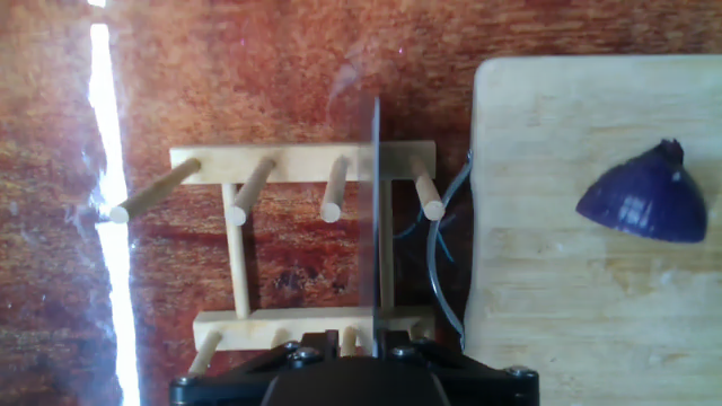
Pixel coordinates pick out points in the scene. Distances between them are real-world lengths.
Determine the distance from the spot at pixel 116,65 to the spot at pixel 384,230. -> approx. 18.6 cm
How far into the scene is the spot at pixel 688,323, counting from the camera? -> approx. 32.8 cm
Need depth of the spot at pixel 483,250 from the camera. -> approx. 31.5 cm
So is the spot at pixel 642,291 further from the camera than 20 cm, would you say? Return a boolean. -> true
